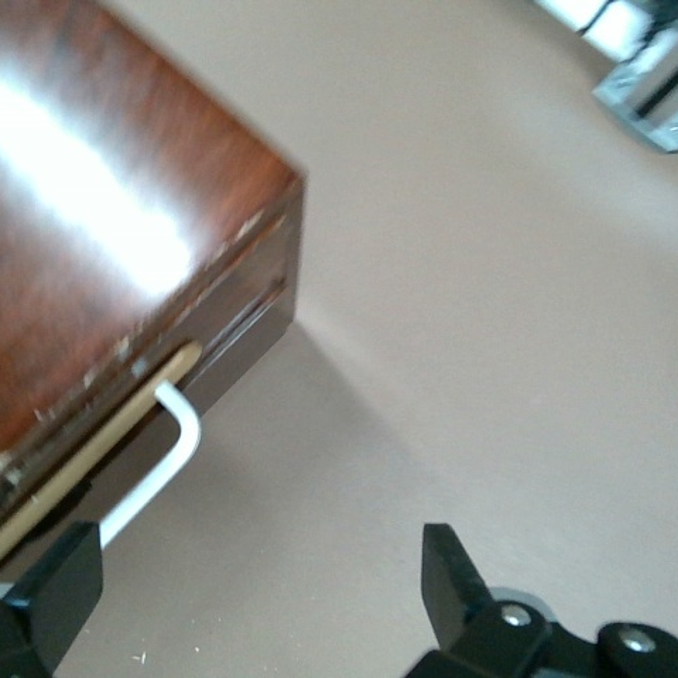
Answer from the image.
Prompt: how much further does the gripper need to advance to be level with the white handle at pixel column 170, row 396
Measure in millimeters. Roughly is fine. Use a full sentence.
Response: In the gripper's forward direction, the gap from the tips to the white handle at pixel column 170, row 396 measures 72 millimeters.

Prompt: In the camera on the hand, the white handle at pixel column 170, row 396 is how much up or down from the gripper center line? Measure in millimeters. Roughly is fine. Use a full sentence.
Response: To line the gripper up with the white handle at pixel column 170, row 396 in its own frame, it must move 34 millimeters up.

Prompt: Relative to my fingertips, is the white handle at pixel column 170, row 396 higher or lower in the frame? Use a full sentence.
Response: The white handle at pixel column 170, row 396 is higher in the frame.

